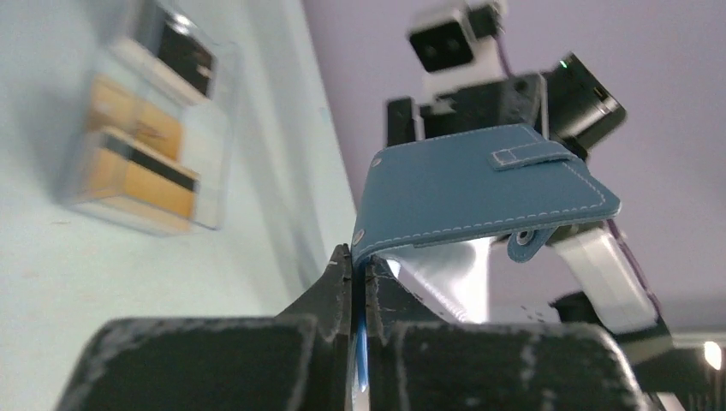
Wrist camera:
Out of the point at (199, 122) and the point at (288, 294), which is closer in?
the point at (199, 122)
In terms of depth, which comes first from the camera: the point at (286, 39) or the point at (253, 196)?
the point at (253, 196)
How far back from the point at (192, 164) is the point at (312, 241) along the optical axis? Give it in mm.
223 millimetres
distance camera the point at (107, 75)
Give it in mm.
297 millimetres
How far does the point at (107, 75) sit from the point at (286, 39)? Give it in mm.
370 millimetres
Measure how far the point at (192, 164) and the point at (312, 241) are from each other. Give it in mm.
260 millimetres
